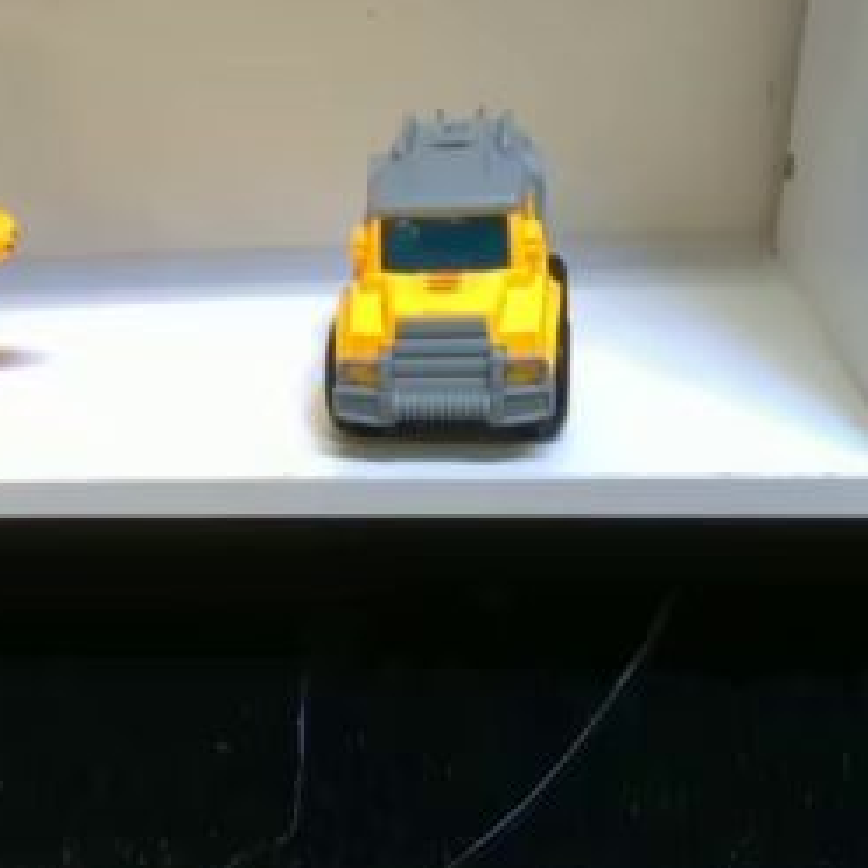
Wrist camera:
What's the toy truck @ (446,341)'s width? 5.5 cm.
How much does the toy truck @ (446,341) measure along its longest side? 8.3 cm.
